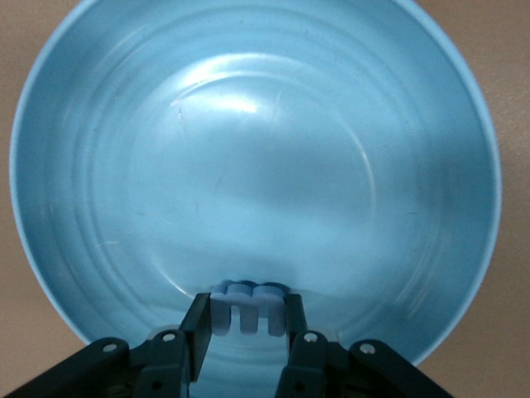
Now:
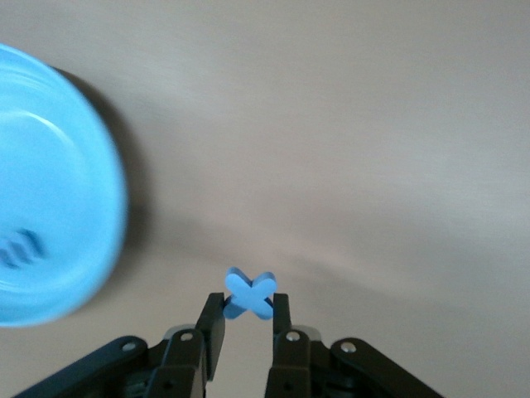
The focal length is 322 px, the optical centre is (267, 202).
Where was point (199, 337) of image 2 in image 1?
on the gripper
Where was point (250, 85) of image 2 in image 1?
out of view
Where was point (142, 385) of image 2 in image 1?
on the gripper
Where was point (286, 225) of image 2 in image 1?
out of view
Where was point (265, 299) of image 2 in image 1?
moved
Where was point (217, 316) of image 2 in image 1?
on the gripper
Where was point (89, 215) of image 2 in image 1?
[379, 242]
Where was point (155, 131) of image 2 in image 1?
[502, 94]
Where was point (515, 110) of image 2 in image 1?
out of view
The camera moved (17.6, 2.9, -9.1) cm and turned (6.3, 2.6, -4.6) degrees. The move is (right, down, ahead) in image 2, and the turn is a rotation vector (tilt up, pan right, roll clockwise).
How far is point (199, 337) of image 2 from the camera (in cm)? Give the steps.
Same point in image 1: it moves with the camera, so can't triangulate
Depth ≈ 11.7 cm
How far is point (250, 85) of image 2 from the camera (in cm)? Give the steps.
Same point in image 1: out of view, so can't triangulate
Depth ≈ 22.3 cm
